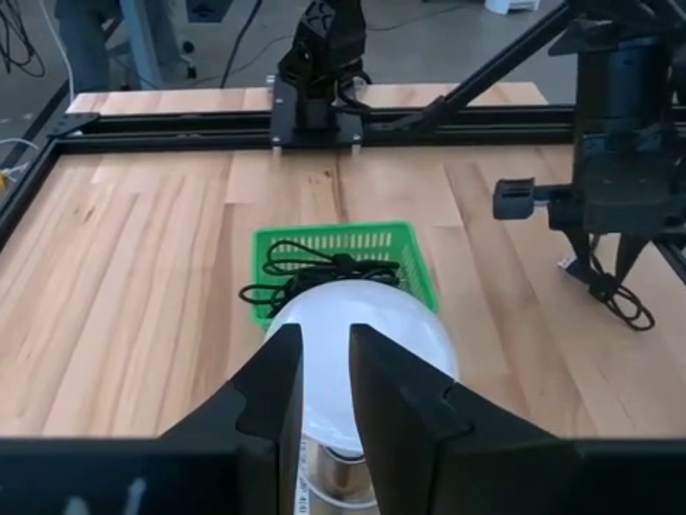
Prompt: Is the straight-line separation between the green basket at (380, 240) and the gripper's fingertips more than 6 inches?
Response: yes

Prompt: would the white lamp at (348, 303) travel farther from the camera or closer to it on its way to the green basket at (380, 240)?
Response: farther

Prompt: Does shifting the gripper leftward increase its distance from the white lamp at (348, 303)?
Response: yes

